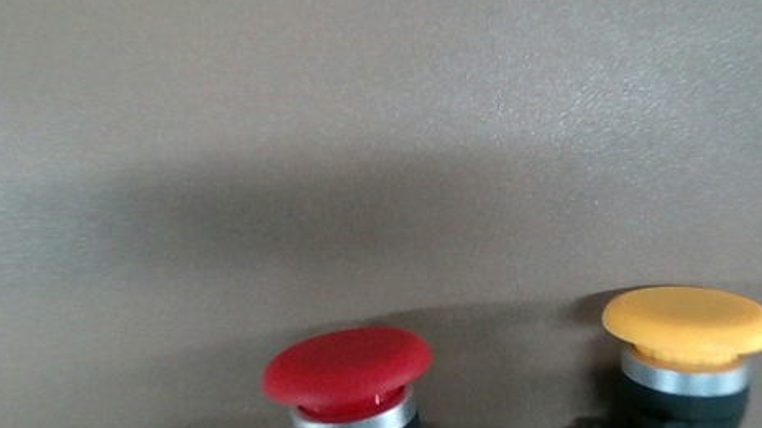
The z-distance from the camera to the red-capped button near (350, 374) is 13.6 cm.
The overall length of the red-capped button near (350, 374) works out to 3.8 cm.
